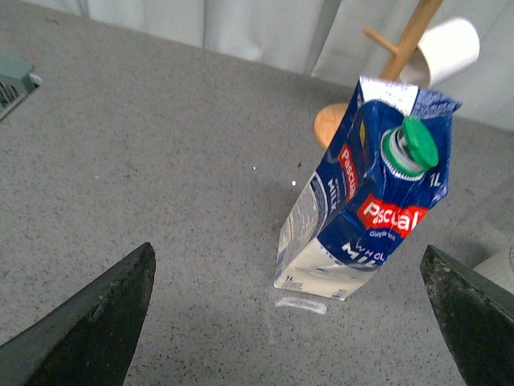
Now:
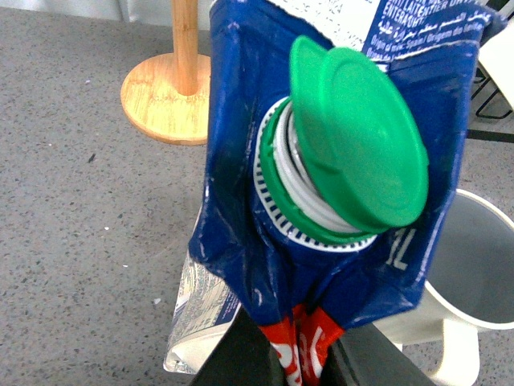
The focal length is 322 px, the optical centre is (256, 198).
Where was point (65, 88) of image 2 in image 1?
[277, 116]
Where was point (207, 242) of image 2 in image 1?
moved
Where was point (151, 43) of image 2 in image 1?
[327, 93]
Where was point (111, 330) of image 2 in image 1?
hidden
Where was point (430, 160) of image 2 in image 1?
moved
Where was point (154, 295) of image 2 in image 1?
hidden
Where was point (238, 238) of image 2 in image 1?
moved
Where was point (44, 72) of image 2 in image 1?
[263, 103]
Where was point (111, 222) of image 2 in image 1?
hidden
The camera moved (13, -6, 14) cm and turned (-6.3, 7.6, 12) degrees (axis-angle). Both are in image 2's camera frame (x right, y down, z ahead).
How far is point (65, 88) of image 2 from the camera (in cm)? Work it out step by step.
Match in image 1: (277, 116)
Lens distortion: small
Corrected for the turn = (277, 116) rotated by (6.3, -7.6, -12) degrees = (212, 79)
Disparity in x = 212 - 65 = 147 px
Pixels from centre = 212 - 256 = -44 px
Depth = (focal length * move right - pixels from centre * move ahead) / disparity = (322 * 13 - (-44) * 14) / 147 = (4186 - (-616)) / 147 = 4802 / 147 = 32.7 cm
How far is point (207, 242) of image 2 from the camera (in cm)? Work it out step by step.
Match in image 1: it moved, so can't triangulate
Estimated depth: about 6.2 cm
